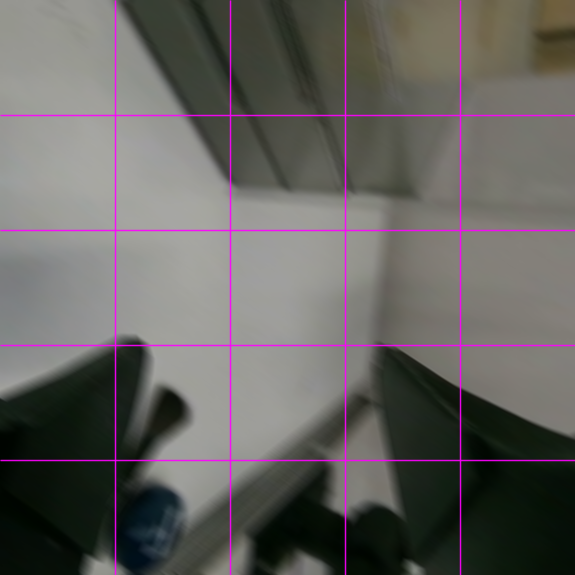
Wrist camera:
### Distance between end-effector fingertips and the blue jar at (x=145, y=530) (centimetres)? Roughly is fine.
26 centimetres, roughly.

